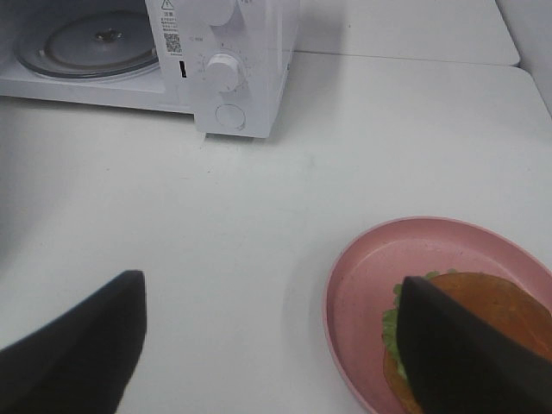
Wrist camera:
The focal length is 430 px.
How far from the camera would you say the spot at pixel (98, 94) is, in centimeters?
52.3 cm
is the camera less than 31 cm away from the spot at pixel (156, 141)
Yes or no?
no
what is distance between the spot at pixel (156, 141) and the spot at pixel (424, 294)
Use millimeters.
478 mm
